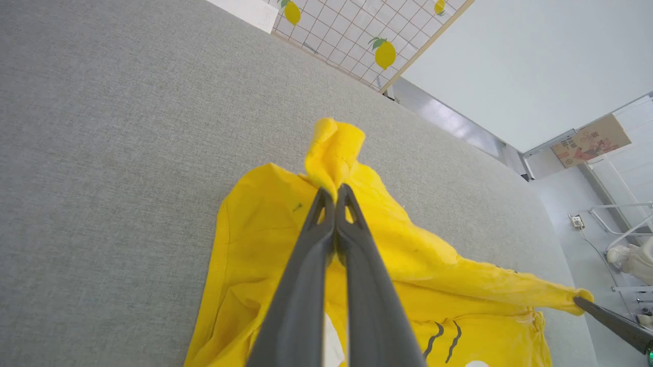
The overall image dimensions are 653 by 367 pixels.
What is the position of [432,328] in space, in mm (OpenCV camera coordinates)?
(111, 160, 254)

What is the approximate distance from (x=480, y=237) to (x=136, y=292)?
43.0cm

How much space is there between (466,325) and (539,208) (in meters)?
0.489

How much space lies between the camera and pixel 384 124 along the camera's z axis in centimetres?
39.0

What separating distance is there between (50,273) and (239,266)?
11.7cm

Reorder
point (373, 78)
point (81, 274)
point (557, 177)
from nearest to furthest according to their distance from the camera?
1. point (81, 274)
2. point (373, 78)
3. point (557, 177)

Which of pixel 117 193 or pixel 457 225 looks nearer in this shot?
pixel 117 193

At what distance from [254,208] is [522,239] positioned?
0.508 meters

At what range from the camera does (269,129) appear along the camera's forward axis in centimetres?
27.0

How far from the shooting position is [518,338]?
31.8 cm

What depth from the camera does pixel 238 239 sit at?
0.203 meters

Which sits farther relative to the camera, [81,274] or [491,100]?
[491,100]

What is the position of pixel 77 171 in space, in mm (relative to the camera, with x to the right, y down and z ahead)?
(-181, -3, 174)

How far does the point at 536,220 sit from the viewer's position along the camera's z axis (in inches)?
21.42

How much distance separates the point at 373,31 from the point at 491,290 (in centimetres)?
80.7

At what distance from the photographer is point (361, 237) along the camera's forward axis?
78 millimetres

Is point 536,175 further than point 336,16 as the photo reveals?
Yes

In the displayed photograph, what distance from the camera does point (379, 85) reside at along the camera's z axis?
988mm

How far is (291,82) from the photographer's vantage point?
12.71 inches

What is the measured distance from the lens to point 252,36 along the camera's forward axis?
1.093 feet

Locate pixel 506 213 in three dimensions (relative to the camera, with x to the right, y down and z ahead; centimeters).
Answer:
(34.8, 7.4, 47.1)

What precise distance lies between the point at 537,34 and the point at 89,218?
1.392m

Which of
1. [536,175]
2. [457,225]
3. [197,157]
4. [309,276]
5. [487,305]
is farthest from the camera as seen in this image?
[536,175]
